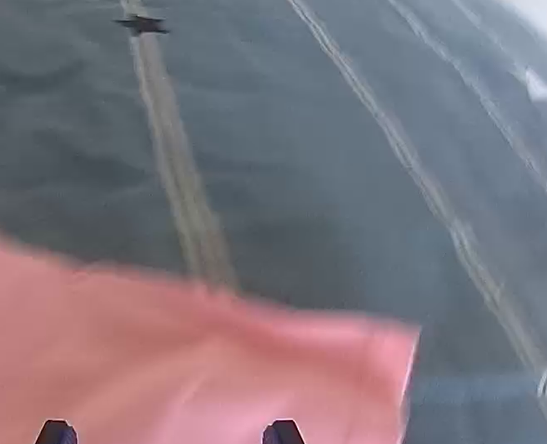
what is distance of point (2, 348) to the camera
18.9cm
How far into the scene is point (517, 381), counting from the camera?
28.8cm
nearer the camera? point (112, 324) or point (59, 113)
Point (112, 324)
